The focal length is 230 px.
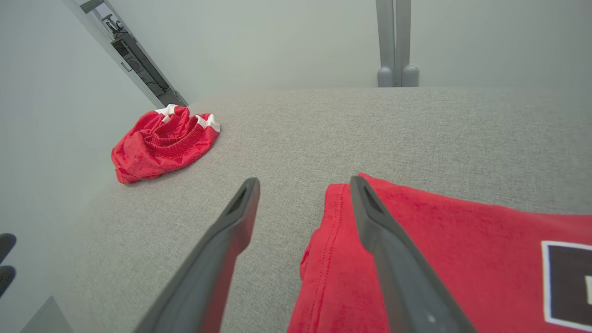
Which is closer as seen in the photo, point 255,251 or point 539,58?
point 255,251

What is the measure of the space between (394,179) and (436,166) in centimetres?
4.3

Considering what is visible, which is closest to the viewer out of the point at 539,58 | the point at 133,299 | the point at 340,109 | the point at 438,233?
the point at 438,233

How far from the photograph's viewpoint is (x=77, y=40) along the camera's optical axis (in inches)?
26.18

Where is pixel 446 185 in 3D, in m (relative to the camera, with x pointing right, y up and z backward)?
(0.142, -0.018, -0.214)

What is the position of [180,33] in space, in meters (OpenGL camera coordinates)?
(-0.432, 0.499, -0.838)

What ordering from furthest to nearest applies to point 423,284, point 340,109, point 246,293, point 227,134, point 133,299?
point 227,134 → point 340,109 → point 133,299 → point 246,293 → point 423,284

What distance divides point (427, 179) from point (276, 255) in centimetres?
16.6

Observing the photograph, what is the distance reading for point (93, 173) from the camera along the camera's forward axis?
773 millimetres

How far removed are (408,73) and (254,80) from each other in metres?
0.53

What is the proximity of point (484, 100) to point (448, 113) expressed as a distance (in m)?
0.05

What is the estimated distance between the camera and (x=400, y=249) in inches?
2.71

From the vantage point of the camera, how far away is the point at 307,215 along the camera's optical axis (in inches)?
9.47

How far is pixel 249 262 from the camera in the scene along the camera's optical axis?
0.757 feet

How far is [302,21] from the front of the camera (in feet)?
2.05

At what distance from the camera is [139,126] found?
1.480ft

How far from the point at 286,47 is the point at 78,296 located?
0.74 meters

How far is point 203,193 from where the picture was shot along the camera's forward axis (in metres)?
0.32

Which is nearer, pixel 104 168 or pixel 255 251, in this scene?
pixel 255 251

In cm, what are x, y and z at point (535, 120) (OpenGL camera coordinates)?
(25.7, 4.9, -23.4)

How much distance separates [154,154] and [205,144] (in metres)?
0.09

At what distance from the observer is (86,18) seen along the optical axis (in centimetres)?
67.5

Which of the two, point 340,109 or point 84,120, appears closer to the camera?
point 340,109
